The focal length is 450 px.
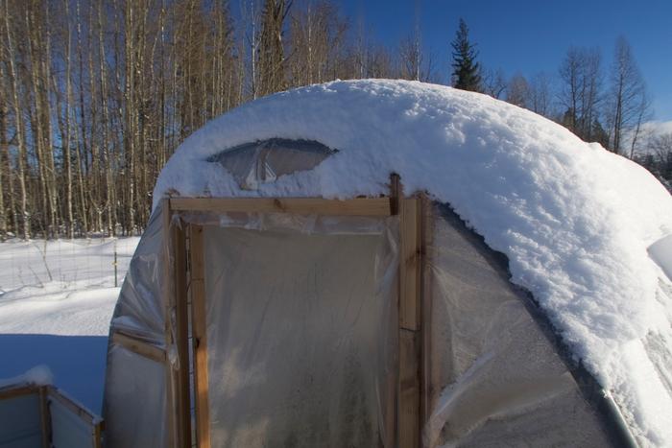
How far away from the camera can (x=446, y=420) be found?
1.71 m

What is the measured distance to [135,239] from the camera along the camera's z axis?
1391cm

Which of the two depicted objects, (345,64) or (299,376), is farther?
(345,64)

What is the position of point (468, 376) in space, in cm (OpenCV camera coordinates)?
(49, 56, 166)

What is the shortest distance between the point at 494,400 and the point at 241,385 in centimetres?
250

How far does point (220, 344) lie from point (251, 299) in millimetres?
412

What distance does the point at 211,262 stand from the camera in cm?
342

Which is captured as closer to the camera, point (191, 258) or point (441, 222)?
point (441, 222)

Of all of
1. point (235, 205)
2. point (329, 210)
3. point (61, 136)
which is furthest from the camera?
point (61, 136)

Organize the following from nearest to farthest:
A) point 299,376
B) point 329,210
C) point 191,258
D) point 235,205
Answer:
point 329,210 → point 235,205 → point 191,258 → point 299,376

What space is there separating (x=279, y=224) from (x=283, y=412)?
6.85 ft

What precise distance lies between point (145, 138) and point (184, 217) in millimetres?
13777

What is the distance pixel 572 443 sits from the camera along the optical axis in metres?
1.42

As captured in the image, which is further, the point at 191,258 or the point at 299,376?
the point at 299,376

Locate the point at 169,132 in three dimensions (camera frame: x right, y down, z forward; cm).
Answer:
(-651, -356, 1764)

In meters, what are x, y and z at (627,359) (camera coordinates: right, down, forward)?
(0.90, 0.42, 1.40)

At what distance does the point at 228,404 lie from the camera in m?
3.58

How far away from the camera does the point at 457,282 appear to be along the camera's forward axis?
5.59 feet

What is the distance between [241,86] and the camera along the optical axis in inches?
612

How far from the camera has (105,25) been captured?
1571 centimetres

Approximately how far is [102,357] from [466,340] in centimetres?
560

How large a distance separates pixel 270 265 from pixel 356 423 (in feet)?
5.68

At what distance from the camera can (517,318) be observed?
1.54 meters
